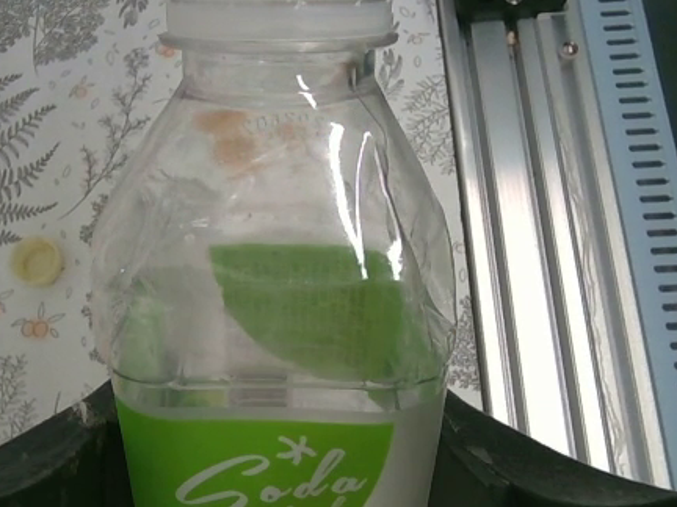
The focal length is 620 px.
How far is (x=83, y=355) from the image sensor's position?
0.34 m

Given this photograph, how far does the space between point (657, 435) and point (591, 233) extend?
11.8 cm

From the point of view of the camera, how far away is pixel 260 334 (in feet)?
0.26

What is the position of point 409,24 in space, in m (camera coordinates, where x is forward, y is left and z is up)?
(0.424, -0.046, 0.153)

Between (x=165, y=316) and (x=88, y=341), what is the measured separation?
11.79 inches

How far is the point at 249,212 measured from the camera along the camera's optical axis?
0.08 metres

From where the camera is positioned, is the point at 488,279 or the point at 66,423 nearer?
the point at 66,423

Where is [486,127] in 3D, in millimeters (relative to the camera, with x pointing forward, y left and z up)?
(400, -91, 78)

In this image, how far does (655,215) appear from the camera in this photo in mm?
383

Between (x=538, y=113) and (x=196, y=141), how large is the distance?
36.0 centimetres

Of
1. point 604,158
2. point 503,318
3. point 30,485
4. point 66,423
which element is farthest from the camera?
point 604,158

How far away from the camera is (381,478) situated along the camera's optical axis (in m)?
0.09

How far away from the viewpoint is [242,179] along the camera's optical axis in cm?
7.9

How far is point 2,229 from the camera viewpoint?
370 millimetres

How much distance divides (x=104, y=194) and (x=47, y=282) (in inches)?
2.57

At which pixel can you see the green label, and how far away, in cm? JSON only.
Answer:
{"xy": [281, 453], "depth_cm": 8.4}

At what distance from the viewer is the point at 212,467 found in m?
0.09

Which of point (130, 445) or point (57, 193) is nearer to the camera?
point (130, 445)
